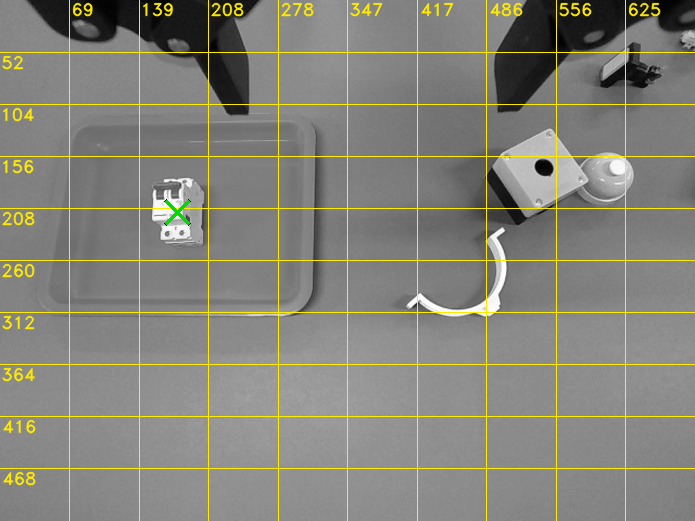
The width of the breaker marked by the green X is 6.2 centimetres.
